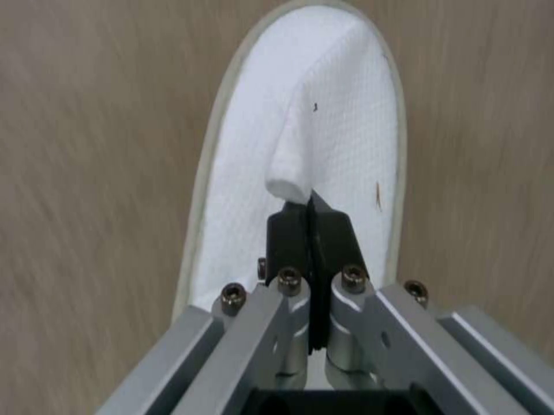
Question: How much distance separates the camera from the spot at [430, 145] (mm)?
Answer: 260

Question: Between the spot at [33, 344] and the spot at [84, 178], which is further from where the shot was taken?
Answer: spot at [84, 178]

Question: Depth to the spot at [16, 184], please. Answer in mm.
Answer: 271

